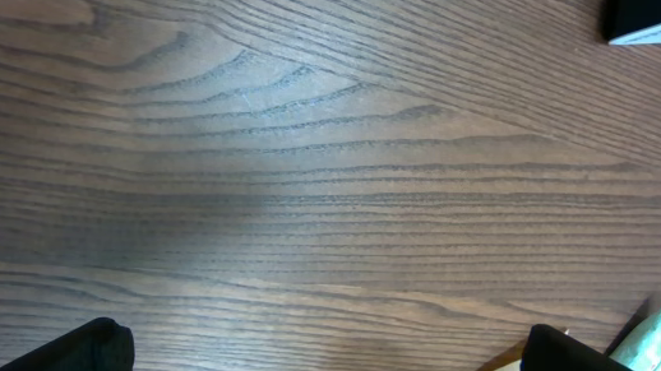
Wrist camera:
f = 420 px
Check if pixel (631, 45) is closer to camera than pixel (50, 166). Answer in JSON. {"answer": false}
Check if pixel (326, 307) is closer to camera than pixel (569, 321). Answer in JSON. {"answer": true}
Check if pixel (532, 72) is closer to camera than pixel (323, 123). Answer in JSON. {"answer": false}
